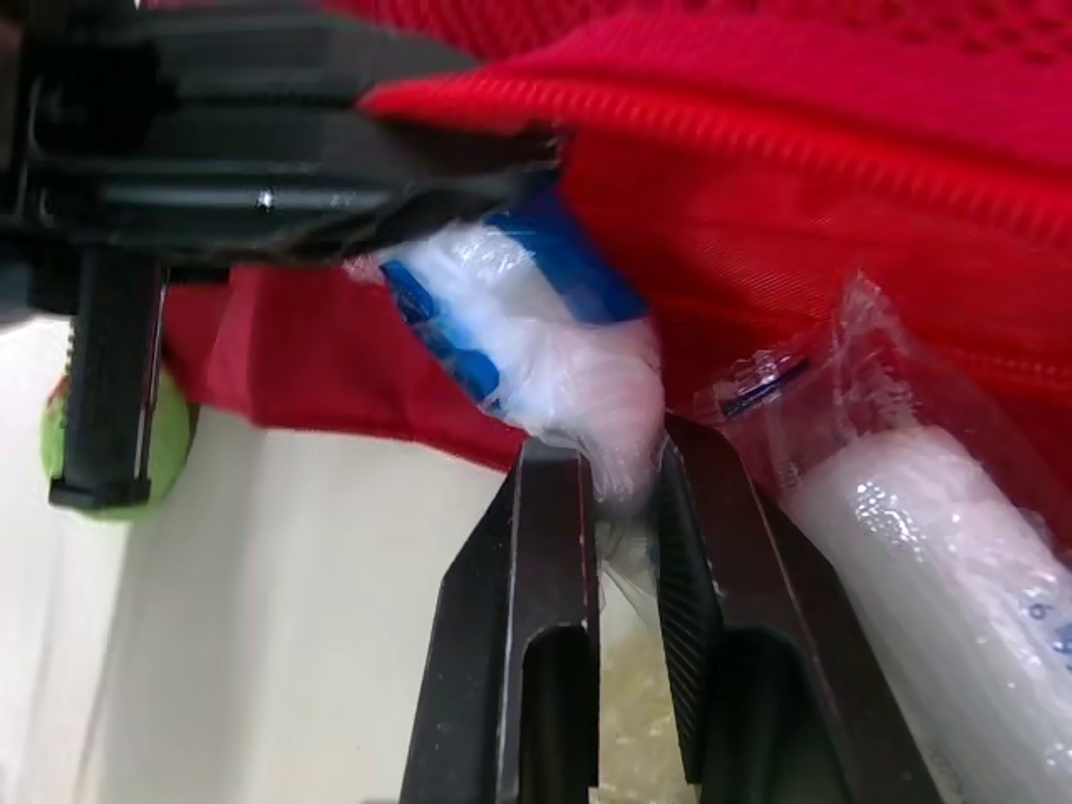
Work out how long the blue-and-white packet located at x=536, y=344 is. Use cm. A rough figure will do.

4 cm

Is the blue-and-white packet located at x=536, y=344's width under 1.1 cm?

no

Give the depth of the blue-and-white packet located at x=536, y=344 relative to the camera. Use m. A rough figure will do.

0.08 m

